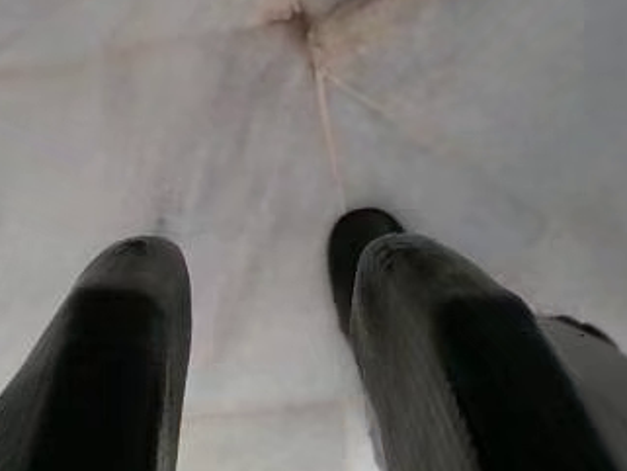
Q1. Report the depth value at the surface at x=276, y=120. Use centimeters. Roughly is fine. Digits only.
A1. 67

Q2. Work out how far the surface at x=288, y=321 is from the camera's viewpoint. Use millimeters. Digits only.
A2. 672

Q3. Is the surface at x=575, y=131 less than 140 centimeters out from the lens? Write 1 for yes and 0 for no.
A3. 1

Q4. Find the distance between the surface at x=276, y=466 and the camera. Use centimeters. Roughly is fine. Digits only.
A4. 68

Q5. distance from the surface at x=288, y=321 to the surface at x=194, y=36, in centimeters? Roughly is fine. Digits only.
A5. 26

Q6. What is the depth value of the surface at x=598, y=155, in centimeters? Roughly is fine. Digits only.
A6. 66

